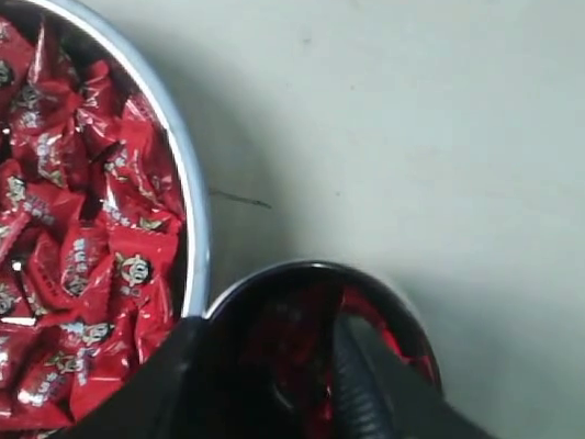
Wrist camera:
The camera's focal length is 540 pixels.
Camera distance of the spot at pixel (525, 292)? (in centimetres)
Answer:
Approximately 20.8 cm
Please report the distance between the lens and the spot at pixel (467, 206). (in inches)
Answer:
Approximately 8.4 in
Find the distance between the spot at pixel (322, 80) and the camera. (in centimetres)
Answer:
Approximately 22.7 cm
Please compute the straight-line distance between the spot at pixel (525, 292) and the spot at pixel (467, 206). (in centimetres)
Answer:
Approximately 3.8 cm
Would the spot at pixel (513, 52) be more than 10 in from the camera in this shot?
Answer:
Nope
